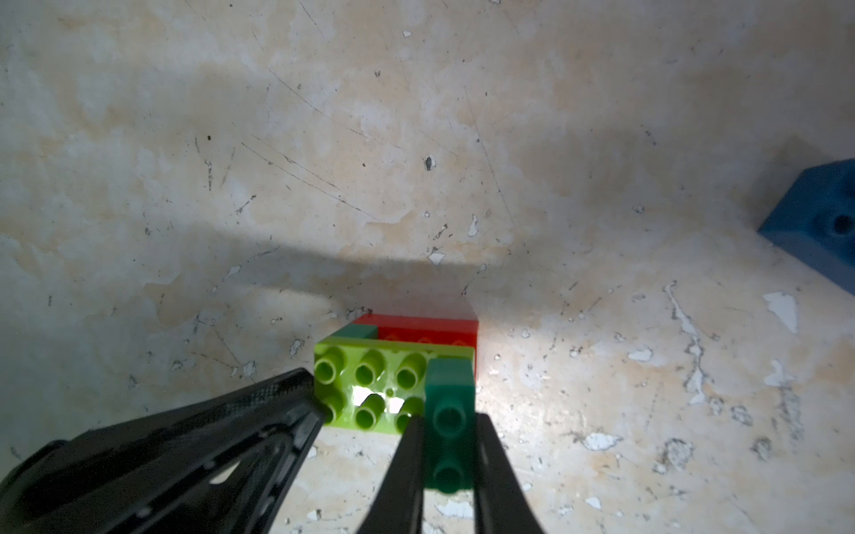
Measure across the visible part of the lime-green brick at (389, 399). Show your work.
Actual size: about 3.3 cm
Endpoints: (387, 433), (395, 341)
Apparent size = sqrt((395 - 387)^2 + (433 - 341)^2) = 92 px
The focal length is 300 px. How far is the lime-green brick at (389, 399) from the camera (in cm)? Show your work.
Depth = focal length * actual size / apparent size = 300 * 3.3 / 92 = 10.8 cm
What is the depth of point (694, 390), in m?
0.142
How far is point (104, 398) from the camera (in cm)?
19.4
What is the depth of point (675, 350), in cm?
14.2
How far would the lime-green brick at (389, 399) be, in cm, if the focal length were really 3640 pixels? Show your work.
Depth = focal length * actual size / apparent size = 3640 * 3.3 / 92 = 130.6 cm
